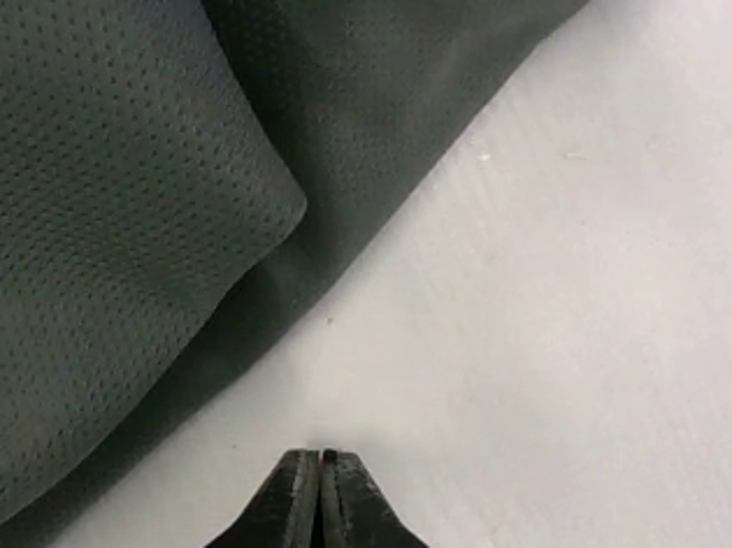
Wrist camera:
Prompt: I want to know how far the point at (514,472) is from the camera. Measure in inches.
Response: Roughly 6.1 inches from the viewpoint.

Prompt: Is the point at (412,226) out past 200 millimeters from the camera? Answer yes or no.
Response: no

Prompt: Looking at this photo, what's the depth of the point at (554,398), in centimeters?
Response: Maybe 15.6 centimeters.

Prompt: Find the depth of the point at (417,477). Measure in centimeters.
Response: About 15.4 centimeters from the camera.

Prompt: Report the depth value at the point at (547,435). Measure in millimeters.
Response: Close to 156 millimeters.

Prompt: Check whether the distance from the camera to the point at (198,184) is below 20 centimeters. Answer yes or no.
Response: yes

